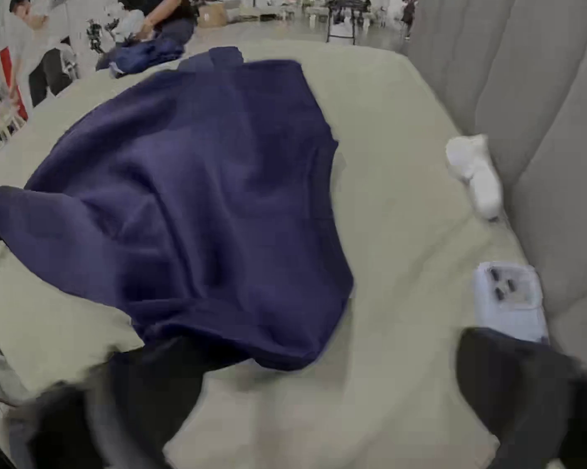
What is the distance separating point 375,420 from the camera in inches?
4.73

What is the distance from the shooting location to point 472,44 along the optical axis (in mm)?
238

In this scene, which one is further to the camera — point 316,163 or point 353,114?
point 353,114

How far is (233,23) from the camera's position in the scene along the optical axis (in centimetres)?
515.1

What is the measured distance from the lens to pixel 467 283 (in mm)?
169

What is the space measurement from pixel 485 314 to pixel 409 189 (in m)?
0.152

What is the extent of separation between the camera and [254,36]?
3.291m

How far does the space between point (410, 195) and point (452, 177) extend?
0.276 feet

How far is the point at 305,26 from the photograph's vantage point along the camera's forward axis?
14.085 ft

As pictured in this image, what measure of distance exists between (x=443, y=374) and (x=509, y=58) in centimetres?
38.9

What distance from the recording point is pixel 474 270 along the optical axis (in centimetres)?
17.5

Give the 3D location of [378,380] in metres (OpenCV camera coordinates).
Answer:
(0.054, 0.102, 0.136)

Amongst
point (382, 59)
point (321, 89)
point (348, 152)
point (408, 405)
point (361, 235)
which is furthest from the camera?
point (382, 59)

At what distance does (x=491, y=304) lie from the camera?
0.151 m

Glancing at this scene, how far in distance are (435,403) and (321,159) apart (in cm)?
25.1

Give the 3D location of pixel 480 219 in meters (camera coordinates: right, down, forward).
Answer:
(0.209, -0.014, 0.209)

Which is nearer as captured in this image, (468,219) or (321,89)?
(468,219)

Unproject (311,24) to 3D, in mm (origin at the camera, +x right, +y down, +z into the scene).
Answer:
(242, -5601, 4656)

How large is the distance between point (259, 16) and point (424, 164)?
28.080 feet

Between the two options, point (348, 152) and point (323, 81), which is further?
point (323, 81)

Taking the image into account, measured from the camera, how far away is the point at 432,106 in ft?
1.219

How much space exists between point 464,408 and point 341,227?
0.609 ft

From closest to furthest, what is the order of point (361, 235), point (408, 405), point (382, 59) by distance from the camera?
point (408, 405) → point (361, 235) → point (382, 59)
